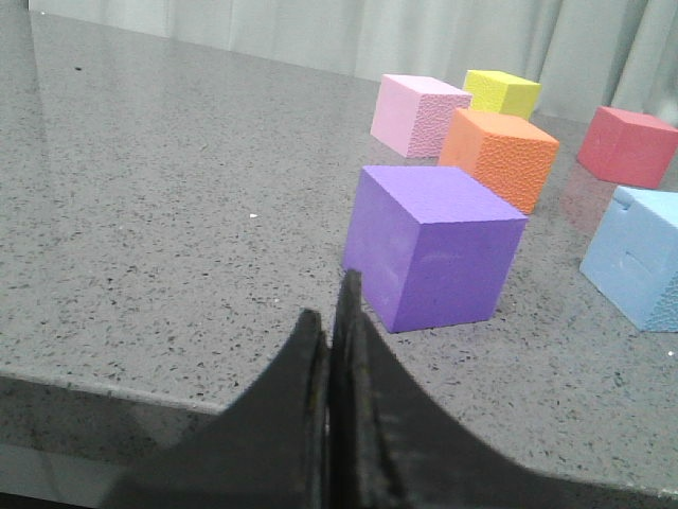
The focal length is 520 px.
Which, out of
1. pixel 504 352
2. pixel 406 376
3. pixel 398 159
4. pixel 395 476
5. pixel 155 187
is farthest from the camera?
pixel 398 159

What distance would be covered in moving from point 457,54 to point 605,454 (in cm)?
62.1

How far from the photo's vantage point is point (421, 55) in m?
0.727

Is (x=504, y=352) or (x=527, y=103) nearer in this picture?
(x=504, y=352)

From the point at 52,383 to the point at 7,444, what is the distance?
1.43 inches

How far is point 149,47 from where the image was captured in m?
0.669

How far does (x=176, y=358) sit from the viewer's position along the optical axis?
0.202 metres

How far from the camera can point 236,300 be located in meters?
0.241

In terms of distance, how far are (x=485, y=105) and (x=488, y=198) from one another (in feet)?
1.210

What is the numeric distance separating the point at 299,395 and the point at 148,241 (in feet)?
0.698

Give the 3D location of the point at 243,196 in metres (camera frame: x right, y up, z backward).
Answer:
(-0.063, 0.022, -0.337)

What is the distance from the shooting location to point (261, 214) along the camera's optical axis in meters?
0.320

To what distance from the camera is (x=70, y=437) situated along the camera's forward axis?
19.1 centimetres

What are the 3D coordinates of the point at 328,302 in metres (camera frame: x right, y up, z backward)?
(-0.005, -0.035, -0.252)

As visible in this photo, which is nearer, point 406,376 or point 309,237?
point 406,376

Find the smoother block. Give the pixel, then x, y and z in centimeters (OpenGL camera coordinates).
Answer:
(641, 256), at (16.4, -1.4, -28.5)

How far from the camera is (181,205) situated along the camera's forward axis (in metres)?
0.312

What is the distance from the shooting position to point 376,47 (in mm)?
726
